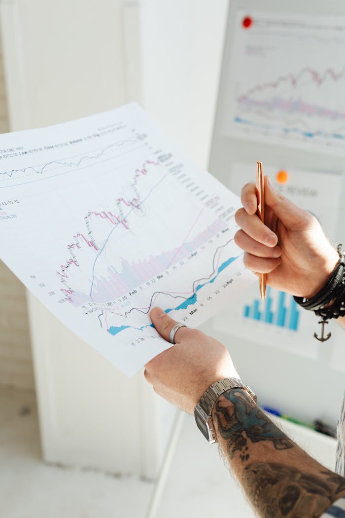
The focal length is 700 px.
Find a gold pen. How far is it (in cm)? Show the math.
Pixel: (261, 217)
Edge pixels: (259, 162), (263, 299)
Size in the image = sqrt((263 - 259)**2 + (299 - 162)**2) = 137 px
True size ~ 13.7 cm
Distance = focal length * true size / size in the image = 700 * 13.7 / 137 = 70.0 cm
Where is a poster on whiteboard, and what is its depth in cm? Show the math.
Pixel: (276, 303)
Edge pixels: (269, 345), (301, 171)
Size in the image = sqrt((301 - 269)**2 + (345 - 171)**2) = 177 px
True size ~ 27.9 cm
Distance = focal length * true size / size in the image = 700 * 27.9 / 177 = 110.3 cm
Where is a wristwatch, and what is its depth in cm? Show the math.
Pixel: (210, 402)
Edge pixels: (198, 427), (235, 377)
Size in the image = sqrt((235 - 198)**2 + (427 - 377)**2) = 62 px
True size ~ 5.6 cm
Distance = focal length * true size / size in the image = 700 * 5.6 / 62 = 63.2 cm
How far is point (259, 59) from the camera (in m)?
1.030
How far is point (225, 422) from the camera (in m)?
0.614
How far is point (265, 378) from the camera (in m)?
1.176
